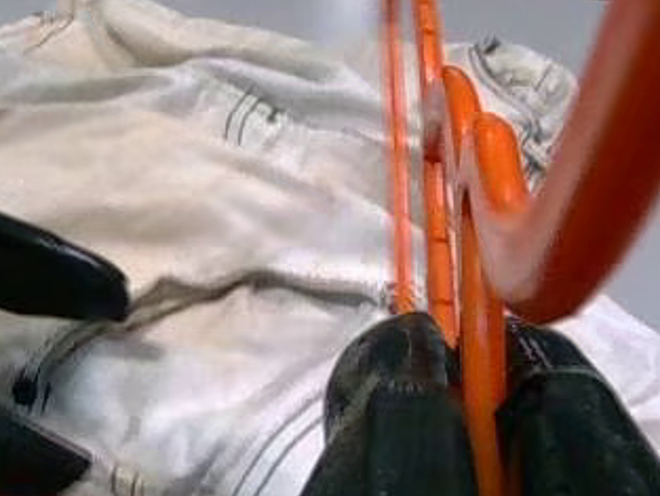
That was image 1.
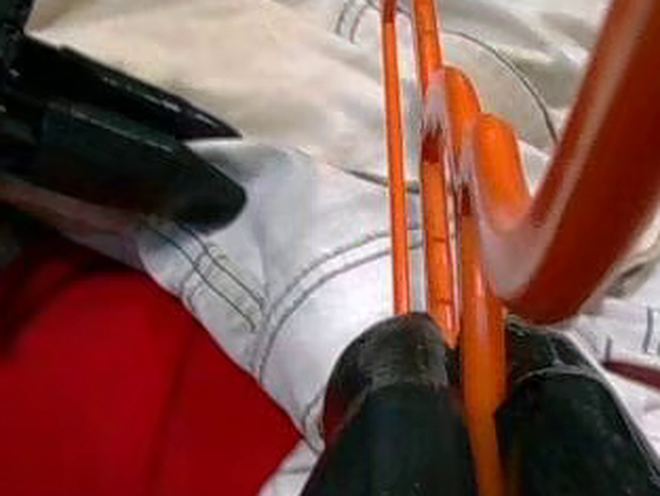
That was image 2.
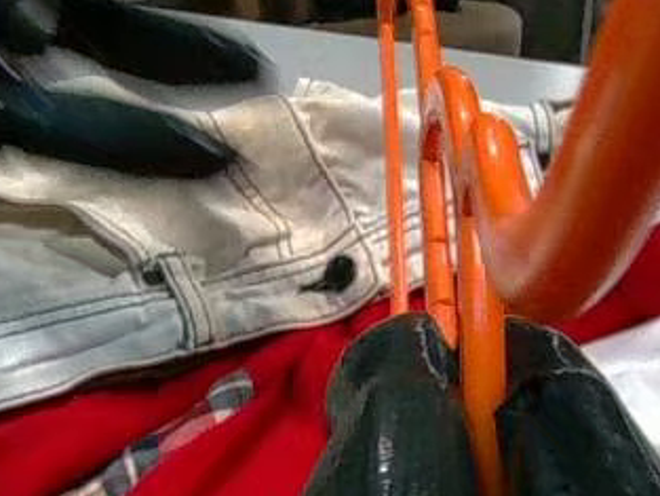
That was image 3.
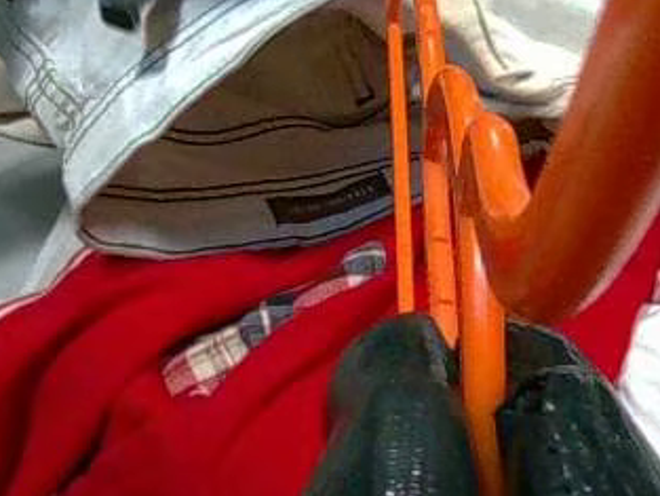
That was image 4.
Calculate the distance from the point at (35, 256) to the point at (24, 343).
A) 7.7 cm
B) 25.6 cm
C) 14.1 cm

A)

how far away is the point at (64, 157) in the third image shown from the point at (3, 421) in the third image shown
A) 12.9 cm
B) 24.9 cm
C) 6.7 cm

A)

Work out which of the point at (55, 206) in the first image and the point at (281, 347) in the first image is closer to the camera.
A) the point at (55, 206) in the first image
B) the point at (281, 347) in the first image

B)

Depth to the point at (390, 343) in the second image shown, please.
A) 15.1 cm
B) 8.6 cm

B)

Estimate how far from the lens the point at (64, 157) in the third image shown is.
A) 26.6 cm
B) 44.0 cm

A)

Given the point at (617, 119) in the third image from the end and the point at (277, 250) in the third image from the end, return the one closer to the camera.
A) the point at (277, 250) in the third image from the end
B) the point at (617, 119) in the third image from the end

B)

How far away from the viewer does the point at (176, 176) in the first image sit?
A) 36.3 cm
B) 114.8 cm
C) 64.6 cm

A)

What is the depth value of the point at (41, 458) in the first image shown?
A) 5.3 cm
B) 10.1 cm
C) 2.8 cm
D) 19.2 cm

D)

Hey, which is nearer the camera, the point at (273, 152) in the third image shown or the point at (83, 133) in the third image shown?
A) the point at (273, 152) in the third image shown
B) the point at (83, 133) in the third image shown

B)

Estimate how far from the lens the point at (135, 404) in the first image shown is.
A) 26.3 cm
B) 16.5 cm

A)

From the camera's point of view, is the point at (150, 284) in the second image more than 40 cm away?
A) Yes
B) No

B)

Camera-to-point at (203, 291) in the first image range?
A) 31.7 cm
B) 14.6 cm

A)

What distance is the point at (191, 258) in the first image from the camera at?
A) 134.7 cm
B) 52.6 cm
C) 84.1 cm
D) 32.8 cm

D)

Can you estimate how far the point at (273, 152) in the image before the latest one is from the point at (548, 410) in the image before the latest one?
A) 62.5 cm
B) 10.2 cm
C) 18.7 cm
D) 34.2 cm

D)

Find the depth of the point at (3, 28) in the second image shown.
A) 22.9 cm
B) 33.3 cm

A)

